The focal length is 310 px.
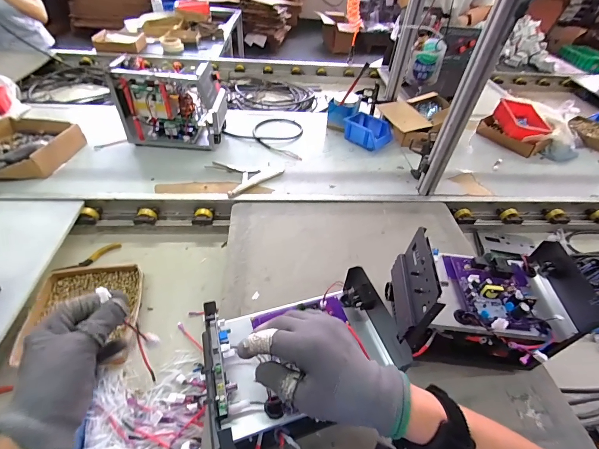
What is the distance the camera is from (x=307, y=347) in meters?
0.268

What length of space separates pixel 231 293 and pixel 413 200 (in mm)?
571

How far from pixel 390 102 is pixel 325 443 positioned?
41.19 inches

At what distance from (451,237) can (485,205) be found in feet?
0.826

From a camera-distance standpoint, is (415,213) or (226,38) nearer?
(415,213)

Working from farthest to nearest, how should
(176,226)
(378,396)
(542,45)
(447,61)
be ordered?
1. (542,45)
2. (447,61)
3. (176,226)
4. (378,396)

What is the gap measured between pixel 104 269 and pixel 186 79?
1.783ft

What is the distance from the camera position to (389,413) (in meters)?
0.259

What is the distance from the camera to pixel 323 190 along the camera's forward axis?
87.8 centimetres

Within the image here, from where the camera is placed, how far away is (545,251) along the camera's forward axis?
532 mm

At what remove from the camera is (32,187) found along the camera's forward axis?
806mm

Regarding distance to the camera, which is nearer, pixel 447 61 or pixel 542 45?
pixel 447 61

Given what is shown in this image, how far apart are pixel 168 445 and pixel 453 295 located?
0.531m

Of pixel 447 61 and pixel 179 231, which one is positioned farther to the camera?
pixel 447 61

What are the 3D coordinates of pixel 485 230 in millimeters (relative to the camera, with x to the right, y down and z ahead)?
(541, 18, 892)

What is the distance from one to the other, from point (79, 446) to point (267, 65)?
172.4 cm

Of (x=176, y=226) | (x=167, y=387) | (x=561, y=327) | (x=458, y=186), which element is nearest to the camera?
(x=561, y=327)

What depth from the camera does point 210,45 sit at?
70.44 inches

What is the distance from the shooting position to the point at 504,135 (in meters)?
1.128

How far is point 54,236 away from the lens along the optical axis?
694mm

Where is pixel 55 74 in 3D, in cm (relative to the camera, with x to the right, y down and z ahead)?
(-118.8, -73.0, 148.8)

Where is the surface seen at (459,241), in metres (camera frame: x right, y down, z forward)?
(0.410, 0.045, 0.786)

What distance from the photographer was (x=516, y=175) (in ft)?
3.718
